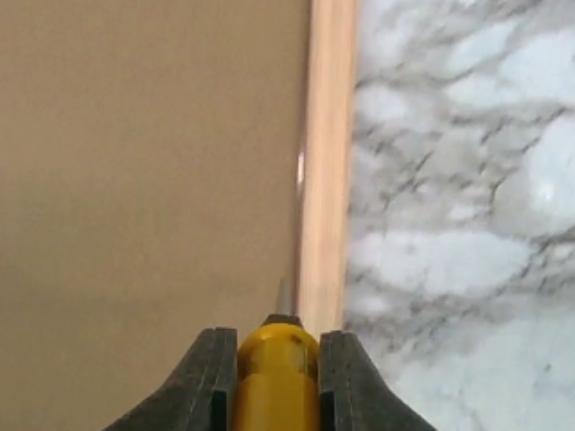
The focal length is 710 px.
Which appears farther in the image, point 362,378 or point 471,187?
point 471,187

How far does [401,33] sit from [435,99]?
0.091 feet

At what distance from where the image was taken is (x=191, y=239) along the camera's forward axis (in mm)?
252

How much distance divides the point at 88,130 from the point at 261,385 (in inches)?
6.57

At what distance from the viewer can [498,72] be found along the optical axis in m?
0.268

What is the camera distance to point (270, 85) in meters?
0.253

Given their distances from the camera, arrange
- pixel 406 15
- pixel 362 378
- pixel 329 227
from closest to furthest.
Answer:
1. pixel 362 378
2. pixel 329 227
3. pixel 406 15

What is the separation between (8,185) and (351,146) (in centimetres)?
12.3

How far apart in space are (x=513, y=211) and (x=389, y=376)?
0.260 ft

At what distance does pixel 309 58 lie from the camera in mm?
249

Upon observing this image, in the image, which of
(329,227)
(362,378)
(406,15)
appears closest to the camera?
(362,378)

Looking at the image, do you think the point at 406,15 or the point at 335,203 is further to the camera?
the point at 406,15

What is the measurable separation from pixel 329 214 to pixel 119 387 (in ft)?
0.317

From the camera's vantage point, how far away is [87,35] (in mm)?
250

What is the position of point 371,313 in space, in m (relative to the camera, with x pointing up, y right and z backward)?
(-0.037, 0.032, -0.265)

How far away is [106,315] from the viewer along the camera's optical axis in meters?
0.250

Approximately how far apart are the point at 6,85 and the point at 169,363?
0.368 ft

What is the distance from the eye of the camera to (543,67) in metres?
0.269

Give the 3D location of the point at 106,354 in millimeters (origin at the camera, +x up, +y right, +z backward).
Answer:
(-49, -64, -250)

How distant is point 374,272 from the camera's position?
265 millimetres

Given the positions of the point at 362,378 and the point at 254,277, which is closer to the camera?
the point at 362,378

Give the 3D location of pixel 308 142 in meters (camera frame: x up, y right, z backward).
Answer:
(0.025, 0.007, -0.247)

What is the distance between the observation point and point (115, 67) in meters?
0.251
